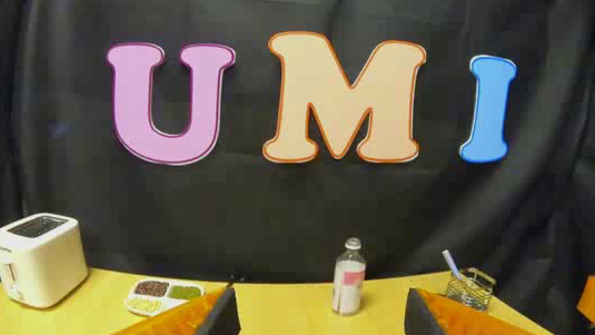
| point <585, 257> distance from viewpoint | 70 cm. |
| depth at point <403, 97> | 74 cm. |
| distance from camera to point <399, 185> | 79 cm. |
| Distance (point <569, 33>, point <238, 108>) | 92 cm. |
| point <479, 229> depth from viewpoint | 81 cm. |
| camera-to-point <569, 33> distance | 71 cm. |
